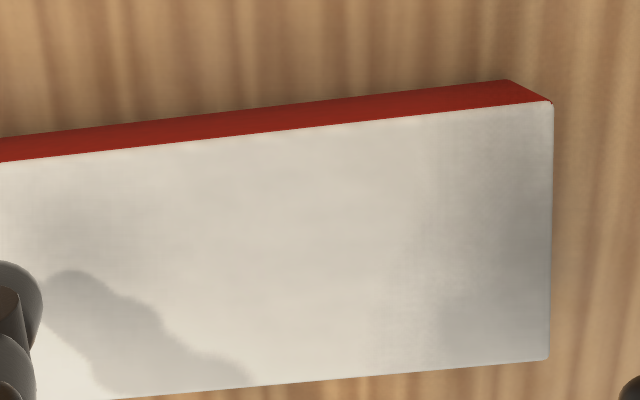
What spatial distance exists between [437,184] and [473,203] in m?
0.013

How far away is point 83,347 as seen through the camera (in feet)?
0.645

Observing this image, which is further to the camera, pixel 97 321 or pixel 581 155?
pixel 581 155

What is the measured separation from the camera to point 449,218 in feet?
0.588

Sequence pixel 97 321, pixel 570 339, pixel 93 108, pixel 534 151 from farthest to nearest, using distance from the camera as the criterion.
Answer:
pixel 570 339 → pixel 93 108 → pixel 97 321 → pixel 534 151

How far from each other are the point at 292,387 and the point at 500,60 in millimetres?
160

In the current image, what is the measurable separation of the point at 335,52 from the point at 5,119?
0.125 meters

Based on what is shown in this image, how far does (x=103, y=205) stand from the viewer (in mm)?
179

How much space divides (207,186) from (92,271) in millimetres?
49

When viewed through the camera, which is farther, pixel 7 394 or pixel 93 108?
pixel 93 108

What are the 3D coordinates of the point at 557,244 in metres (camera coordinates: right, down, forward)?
(0.094, 0.018, 0.231)

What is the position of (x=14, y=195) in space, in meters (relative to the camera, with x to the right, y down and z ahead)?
(-0.094, -0.001, 0.178)

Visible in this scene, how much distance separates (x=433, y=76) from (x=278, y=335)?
0.106m

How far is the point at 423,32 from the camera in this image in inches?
8.02

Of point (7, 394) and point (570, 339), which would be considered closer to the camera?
point (7, 394)

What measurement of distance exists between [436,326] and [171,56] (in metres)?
0.132

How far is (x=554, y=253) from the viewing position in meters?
0.232

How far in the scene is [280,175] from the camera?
0.175 m

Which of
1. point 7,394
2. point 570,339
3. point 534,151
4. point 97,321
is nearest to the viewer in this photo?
point 7,394

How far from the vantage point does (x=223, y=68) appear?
209 mm

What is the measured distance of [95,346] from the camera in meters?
0.197

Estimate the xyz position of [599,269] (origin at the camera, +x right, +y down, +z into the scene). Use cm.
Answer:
(11.3, 2.8, 23.4)

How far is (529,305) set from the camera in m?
0.189
